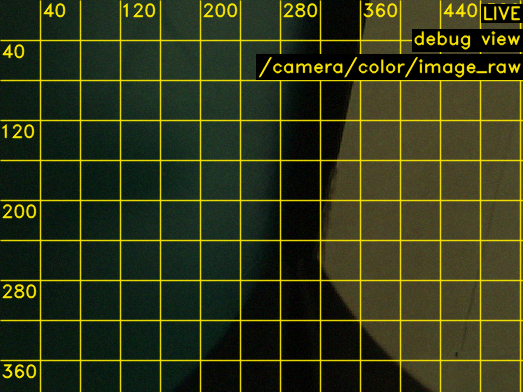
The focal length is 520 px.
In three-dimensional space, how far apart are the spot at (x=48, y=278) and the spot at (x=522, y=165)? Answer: 200 mm.
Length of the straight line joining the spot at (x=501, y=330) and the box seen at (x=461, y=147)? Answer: 107 mm.
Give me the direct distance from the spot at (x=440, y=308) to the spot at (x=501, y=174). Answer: 68 mm.
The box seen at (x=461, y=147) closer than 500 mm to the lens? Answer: Yep.
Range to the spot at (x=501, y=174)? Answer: 231 mm.
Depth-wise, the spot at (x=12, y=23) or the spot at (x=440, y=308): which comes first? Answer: The spot at (x=12, y=23).
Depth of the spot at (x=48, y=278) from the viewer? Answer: 171 mm.
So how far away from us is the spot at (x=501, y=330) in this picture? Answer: 266 mm.
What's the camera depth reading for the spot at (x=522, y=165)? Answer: 234 mm.
